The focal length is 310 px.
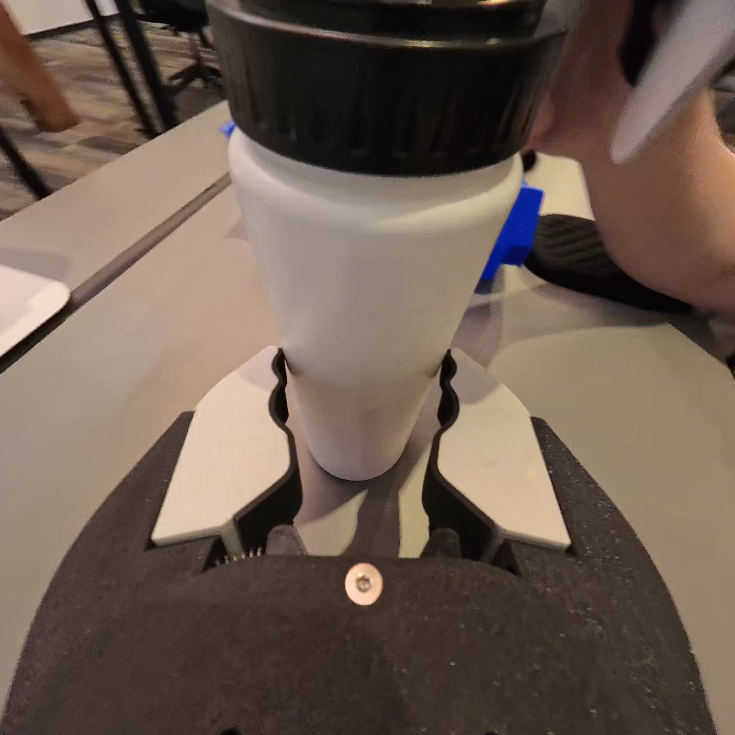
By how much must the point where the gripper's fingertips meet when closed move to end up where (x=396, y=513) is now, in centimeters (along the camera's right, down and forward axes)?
(2.0, 10.1, 5.4)

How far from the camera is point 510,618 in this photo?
0.05 m

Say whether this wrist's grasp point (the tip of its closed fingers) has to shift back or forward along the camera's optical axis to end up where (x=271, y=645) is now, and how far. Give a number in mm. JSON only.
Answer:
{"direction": "back", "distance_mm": 102}

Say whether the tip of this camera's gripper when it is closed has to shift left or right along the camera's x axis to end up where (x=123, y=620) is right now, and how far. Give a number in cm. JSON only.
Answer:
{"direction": "left", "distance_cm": 3.7}

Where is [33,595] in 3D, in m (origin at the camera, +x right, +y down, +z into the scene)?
(-0.177, 0.121, 0.164)

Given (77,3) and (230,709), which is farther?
(77,3)

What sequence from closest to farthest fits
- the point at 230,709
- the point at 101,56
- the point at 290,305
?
the point at 230,709 → the point at 290,305 → the point at 101,56

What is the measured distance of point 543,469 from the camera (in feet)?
0.24

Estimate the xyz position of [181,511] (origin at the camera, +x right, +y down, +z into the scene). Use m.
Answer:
(-0.038, 0.029, 0.063)

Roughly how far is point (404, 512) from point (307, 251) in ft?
0.59

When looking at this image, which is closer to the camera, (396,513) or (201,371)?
(396,513)

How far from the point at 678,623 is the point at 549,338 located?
0.28m

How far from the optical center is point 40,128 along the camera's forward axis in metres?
2.06

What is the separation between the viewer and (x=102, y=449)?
209mm

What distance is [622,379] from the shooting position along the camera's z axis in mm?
270

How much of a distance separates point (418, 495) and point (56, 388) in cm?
27.9

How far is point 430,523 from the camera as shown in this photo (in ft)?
0.64

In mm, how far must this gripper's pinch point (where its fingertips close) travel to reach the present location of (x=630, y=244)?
270

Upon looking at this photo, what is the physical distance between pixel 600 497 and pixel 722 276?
1.076ft

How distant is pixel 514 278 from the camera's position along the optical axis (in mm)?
342

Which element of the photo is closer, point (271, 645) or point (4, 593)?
point (271, 645)

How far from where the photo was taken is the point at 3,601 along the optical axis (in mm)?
161

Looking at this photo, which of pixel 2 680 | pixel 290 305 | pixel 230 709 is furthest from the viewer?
pixel 2 680

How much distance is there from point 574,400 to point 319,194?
275mm

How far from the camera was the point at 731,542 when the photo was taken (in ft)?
0.66

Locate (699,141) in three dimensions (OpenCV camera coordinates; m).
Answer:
(0.212, -0.144, 0.197)
